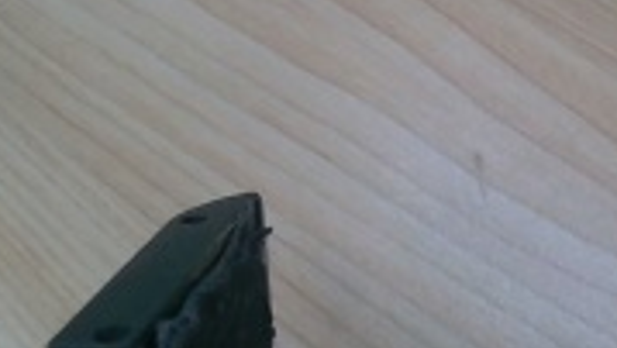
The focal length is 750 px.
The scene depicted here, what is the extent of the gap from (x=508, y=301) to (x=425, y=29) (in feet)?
0.21

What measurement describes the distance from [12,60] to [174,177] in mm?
48

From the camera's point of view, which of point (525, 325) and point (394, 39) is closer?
point (525, 325)

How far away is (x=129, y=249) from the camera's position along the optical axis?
0.14m

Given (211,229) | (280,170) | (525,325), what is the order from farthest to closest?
(280,170) > (525,325) > (211,229)

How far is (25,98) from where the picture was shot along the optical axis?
0.542ft

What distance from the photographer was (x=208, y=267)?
7.9cm

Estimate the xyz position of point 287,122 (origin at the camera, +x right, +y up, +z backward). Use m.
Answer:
(-0.003, 0.010, -0.154)

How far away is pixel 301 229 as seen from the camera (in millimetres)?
141

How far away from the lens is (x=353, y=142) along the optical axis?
14.9 cm

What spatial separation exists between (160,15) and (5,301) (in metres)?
0.07

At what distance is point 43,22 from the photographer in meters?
0.18

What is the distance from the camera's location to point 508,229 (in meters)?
0.14

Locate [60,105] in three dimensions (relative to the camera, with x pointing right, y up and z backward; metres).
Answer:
(-0.048, 0.014, -0.163)

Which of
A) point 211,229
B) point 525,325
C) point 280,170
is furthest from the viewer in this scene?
point 280,170

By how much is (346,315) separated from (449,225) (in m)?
0.03

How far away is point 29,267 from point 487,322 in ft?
0.27

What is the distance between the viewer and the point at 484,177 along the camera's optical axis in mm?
141

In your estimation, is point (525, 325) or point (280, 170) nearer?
point (525, 325)

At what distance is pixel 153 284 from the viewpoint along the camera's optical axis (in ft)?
0.25

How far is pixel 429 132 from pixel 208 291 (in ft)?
0.27

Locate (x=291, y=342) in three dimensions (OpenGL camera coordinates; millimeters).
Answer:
(-2, -29, -130)
